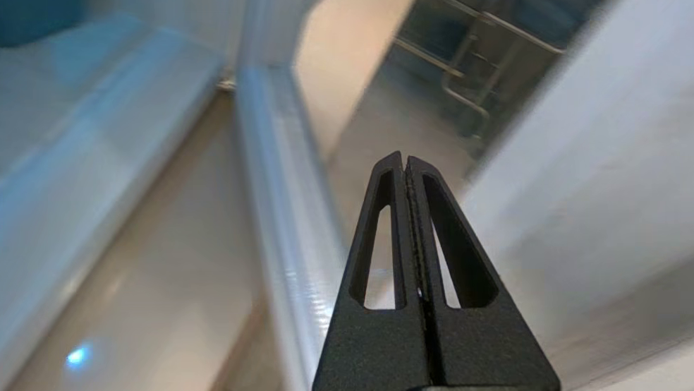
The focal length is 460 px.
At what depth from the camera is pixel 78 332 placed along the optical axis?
0.309 m

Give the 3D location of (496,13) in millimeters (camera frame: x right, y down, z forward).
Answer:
(498, -607, 1514)

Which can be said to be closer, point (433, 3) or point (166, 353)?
point (166, 353)

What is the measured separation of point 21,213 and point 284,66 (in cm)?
24.1

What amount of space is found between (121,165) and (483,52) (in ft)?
4.999

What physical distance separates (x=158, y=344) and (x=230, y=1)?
0.278m

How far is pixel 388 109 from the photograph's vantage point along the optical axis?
1864 millimetres

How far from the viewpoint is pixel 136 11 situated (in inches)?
16.35

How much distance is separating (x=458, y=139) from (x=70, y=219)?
5.720ft

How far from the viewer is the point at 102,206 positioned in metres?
0.316

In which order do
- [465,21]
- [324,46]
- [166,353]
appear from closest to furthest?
[166,353] → [324,46] → [465,21]

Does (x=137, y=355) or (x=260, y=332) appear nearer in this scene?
(x=137, y=355)

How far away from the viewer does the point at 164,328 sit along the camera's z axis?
327 millimetres

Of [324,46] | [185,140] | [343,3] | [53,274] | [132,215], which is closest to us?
[53,274]

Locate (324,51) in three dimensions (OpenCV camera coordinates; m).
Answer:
(-0.030, -0.186, 0.600)

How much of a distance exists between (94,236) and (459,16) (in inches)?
60.25

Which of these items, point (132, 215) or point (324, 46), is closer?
point (132, 215)

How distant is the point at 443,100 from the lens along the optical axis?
1823 mm

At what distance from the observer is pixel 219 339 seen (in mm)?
334

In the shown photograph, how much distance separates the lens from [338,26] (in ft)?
2.128

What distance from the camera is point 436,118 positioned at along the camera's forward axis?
6.186ft

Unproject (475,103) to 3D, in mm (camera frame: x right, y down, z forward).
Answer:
(495, -357, 1775)

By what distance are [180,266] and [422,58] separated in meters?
1.561
